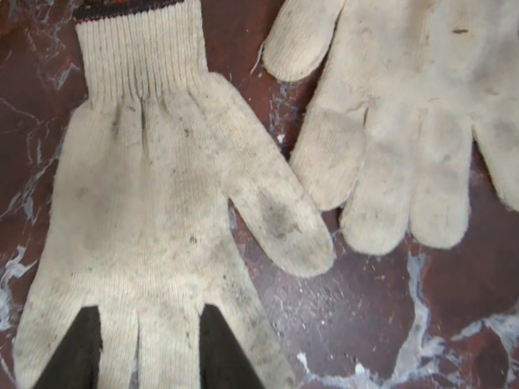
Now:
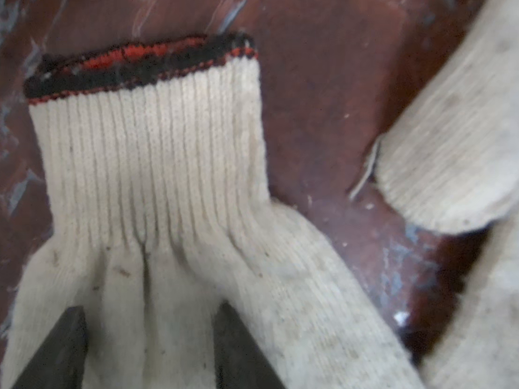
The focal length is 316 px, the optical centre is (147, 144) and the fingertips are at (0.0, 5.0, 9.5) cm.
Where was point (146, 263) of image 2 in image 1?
[143, 107]
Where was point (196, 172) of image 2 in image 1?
[170, 57]
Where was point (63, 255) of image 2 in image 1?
[96, 105]
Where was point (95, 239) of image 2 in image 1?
[114, 96]
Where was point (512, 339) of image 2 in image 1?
[324, 127]
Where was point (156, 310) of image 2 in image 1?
[148, 131]
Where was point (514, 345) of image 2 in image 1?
[325, 129]
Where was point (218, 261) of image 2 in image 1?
[182, 103]
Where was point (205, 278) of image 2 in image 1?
[175, 113]
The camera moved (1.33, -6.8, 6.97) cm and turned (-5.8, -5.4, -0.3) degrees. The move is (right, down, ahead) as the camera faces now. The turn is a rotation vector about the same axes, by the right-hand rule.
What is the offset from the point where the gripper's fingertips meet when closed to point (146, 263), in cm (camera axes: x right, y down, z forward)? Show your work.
Same point in image 1: (143, 107)
Lens distortion: small
With the camera's turn undone = (143, 107) rotated by (5.8, 5.4, 0.3) degrees = (173, 74)
Disparity in y = 74 - 263 = -189 px
Pixels from centre = 74 - 144 = -70 px
Depth = (focal length · move down - pixels from centre · move ahead) / disparity = (316 · (-6.8) - (-70) · 6.97) / (-189) = (-2148.8 - (-487.9)) / (-189) = -1660.9 / (-189) = 8.8 cm
Right of the camera ≈ 0.0 cm
Down from the camera ≈ 3.1 cm
Offset = (right, down, depth) - fingertips = (0.0, 3.1, 8.8) - (0.0, 5.0, 9.5) = (0.0, -1.9, -0.7) cm
If I closed now, would that point be between the fingertips? no
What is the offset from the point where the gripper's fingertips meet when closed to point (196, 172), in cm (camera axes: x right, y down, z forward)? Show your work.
Same point in image 1: (170, 57)
Lens distortion: small, but non-square pixels can throw off triangulation
Depth by eye ≈ 9.1 cm
Right of the camera = (x - centre x) · depth / focal length = (196 - 147) · 9.1 / 316 = 1.4 cm
Down from the camera = (y - centre y) · depth / focal length = (172 - 144) · 9.1 / 316 = 0.8 cm
Offset = (right, down, depth) - fingertips = (1.4, 0.8, 9.1) - (0.0, 5.0, 9.5) = (1.4, -4.2, -0.4) cm
If I closed now, would that point be between the fingertips? no
